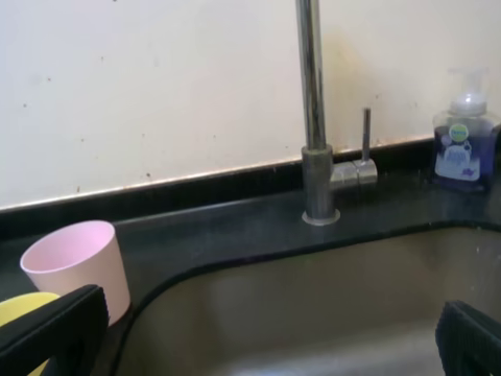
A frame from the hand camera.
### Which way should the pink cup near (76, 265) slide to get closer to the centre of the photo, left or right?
right

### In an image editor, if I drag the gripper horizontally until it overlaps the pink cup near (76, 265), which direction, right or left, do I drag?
left

